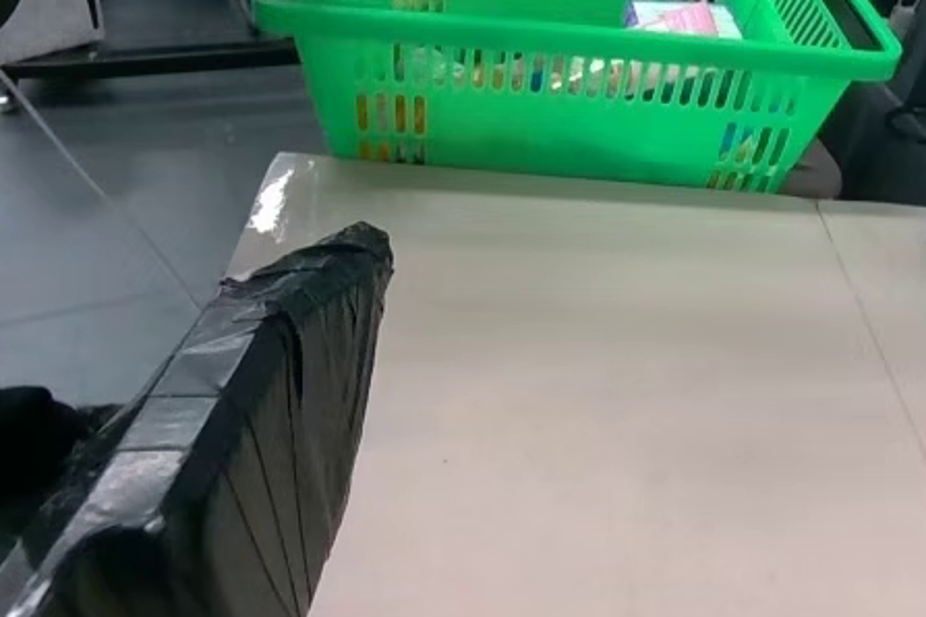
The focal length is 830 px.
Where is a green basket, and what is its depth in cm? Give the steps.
Pixel: (427, 85)
Endpoints: (252, 0), (899, 53)
Apparent size = sqrt((899 - 252)^2 + (53 - 0)^2) = 649 px
Real size ≈ 39.8 cm
Distance from the camera = focal length * real size / apparent size = 830 * 39.8 / 649 = 50.9 cm
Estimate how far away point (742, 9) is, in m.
0.772
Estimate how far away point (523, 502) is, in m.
0.376
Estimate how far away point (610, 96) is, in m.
0.544
